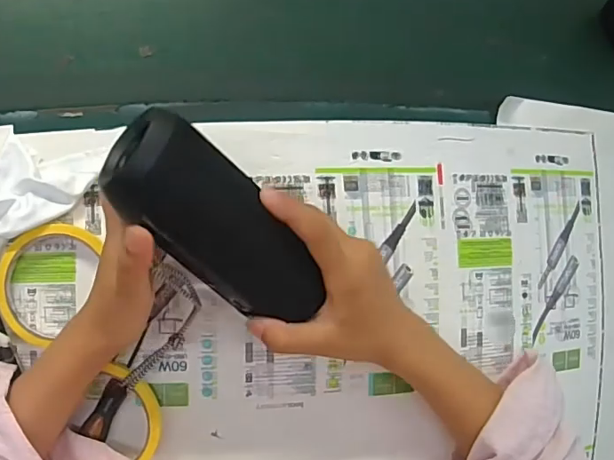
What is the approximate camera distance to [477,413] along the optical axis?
0.374 meters

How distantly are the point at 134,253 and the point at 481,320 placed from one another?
298mm

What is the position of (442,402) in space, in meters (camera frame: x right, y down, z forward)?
(0.103, 0.119, 0.369)

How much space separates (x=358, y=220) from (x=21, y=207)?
25.6cm

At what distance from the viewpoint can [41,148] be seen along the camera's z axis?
0.373 meters

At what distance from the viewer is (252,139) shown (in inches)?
16.45

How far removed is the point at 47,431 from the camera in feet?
1.034

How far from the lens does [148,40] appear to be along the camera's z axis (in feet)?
1.362

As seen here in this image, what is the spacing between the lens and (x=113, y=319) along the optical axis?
0.996 feet

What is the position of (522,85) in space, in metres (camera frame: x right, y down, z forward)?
(0.214, -0.132, 0.480)

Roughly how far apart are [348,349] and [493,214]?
19.6 centimetres

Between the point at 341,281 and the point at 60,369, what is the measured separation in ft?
0.613

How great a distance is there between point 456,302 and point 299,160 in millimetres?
172

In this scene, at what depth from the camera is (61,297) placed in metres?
0.369

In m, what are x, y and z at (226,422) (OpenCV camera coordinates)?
(-0.055, 0.144, 0.388)

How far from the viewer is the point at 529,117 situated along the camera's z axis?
18.28 inches

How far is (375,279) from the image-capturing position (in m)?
0.343
